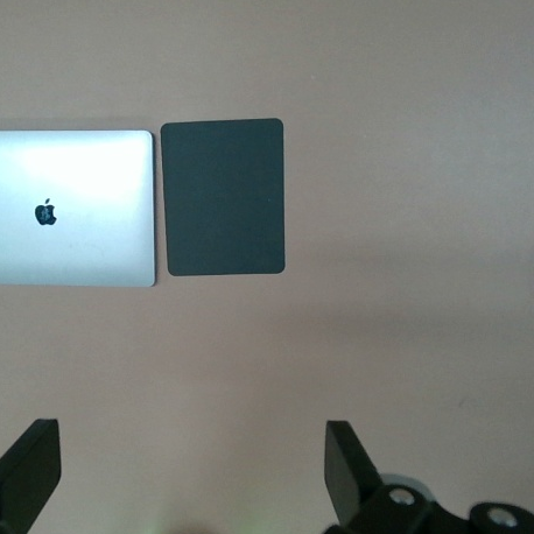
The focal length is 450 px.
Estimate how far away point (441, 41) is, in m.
0.572
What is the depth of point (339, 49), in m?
0.578
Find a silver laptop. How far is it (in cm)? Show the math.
Position in the image: (51, 206)
Edges: (43, 132), (43, 283)
Apparent size = 283 - 132 = 151 px
Physical size: about 20.9 cm
Depth = focal length * physical size / apparent size = 450 * 20.9 / 151 = 62.3 cm
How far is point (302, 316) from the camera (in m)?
0.644
